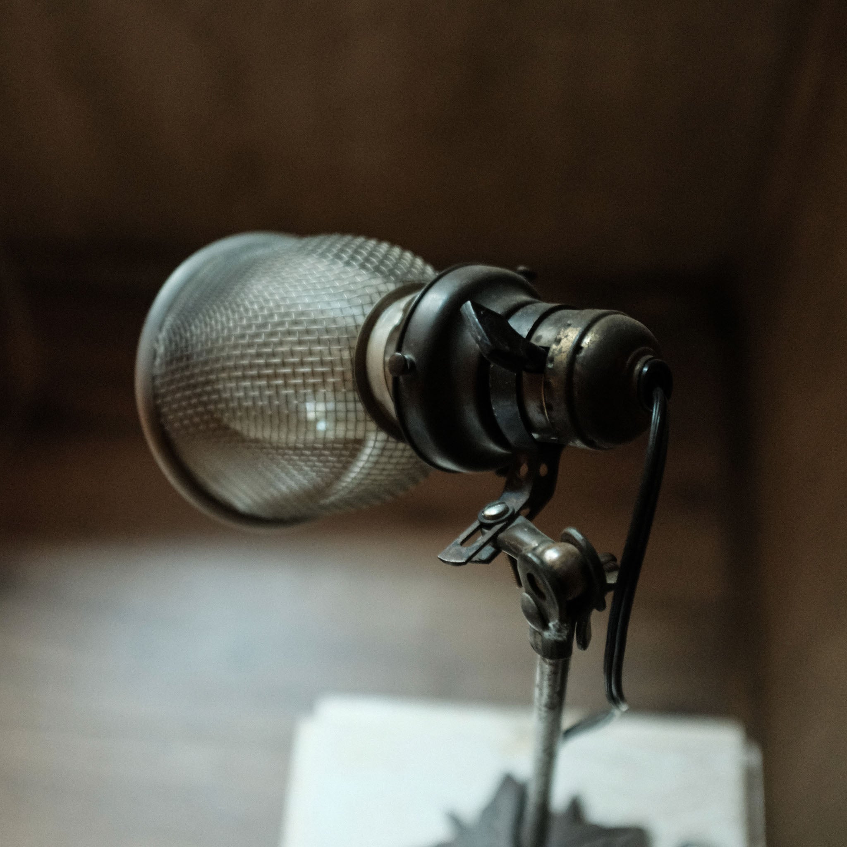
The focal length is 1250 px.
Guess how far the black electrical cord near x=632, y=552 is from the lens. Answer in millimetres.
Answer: about 491 millimetres
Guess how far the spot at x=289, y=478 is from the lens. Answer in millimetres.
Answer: about 588 millimetres
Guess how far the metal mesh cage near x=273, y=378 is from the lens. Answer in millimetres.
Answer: about 561 millimetres
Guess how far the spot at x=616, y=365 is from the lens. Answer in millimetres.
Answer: about 479 millimetres
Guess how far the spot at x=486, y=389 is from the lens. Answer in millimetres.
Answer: about 510 millimetres
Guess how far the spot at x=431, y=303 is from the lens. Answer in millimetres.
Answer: about 514 millimetres
